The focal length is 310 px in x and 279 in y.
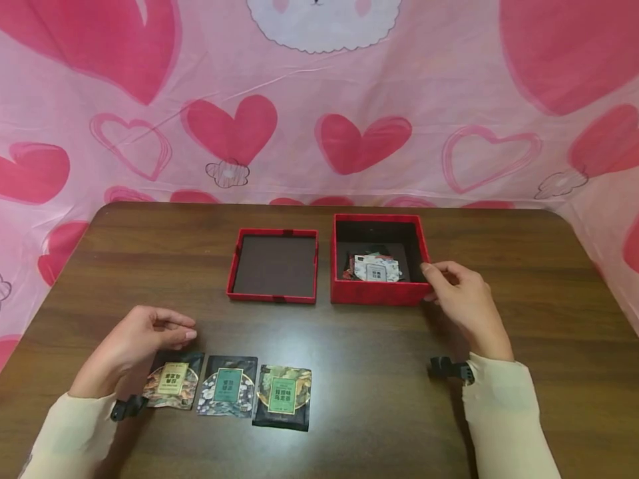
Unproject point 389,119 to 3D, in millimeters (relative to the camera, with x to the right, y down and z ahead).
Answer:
(109, -209, 497)

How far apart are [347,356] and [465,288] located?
206 millimetres

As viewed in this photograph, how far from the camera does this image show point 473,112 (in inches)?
19.43

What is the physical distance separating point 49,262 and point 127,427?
39.0 centimetres

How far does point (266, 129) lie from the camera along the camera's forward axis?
50.8cm

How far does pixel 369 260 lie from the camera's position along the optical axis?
0.577 metres

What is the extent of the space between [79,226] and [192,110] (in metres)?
0.396

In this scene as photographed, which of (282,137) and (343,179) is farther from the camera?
(343,179)

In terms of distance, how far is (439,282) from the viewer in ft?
1.486

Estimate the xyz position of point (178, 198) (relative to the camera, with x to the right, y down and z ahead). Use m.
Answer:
(-0.319, -0.103, 0.669)

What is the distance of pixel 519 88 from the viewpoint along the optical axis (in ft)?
1.493

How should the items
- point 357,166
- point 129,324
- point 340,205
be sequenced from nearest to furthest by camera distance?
1. point 129,324
2. point 357,166
3. point 340,205

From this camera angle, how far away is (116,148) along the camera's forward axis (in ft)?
1.843

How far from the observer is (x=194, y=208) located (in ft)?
2.237

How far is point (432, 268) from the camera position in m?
0.469

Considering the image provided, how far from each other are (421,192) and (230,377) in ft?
1.686

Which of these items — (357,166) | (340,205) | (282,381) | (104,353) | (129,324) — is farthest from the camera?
(340,205)

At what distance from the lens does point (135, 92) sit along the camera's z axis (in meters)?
0.450

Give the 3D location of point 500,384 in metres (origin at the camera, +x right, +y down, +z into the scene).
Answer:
(0.204, 0.183, 0.375)

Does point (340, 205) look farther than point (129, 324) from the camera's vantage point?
Yes

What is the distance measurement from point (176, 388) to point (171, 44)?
0.536 meters

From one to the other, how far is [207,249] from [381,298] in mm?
349

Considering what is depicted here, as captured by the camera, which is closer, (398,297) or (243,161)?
(398,297)
